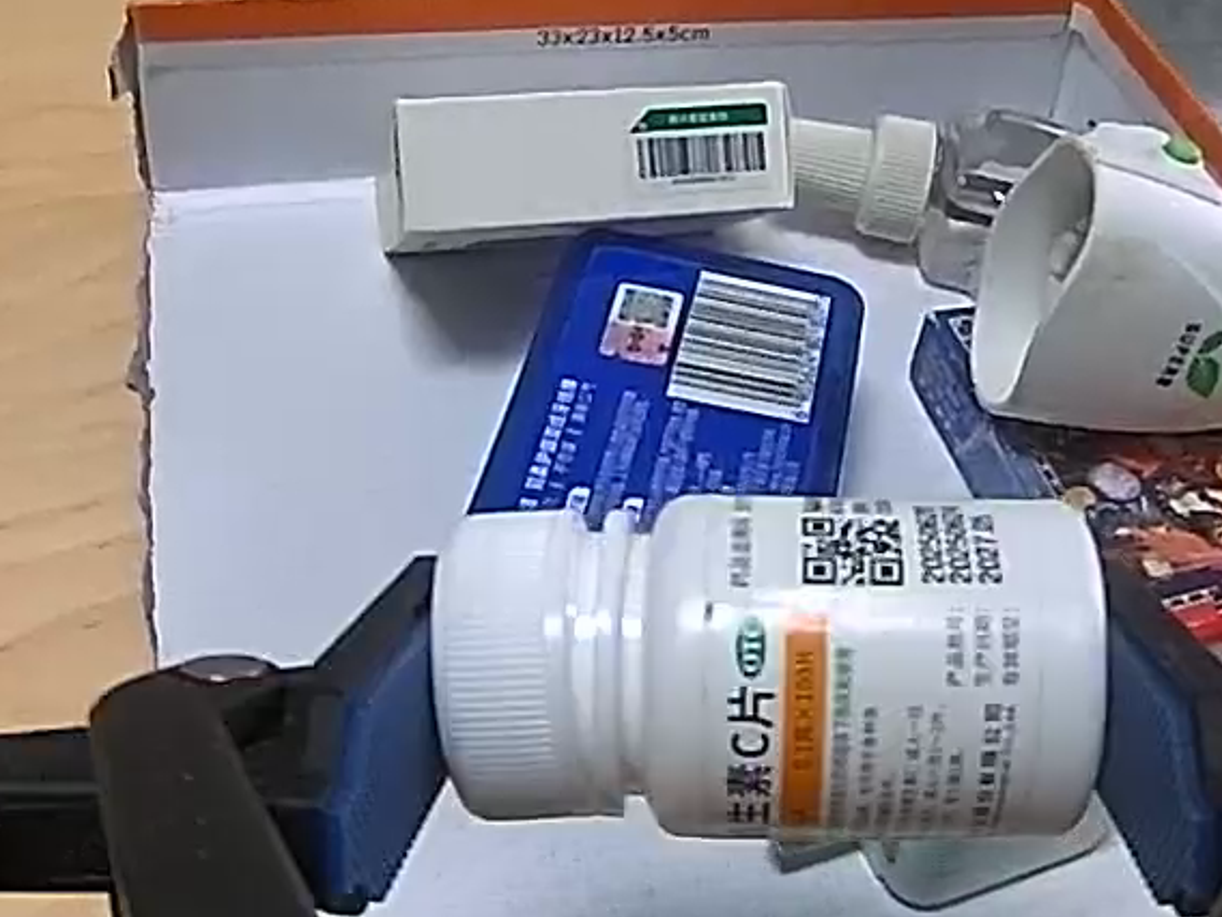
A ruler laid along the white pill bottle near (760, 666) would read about 5.5 cm.
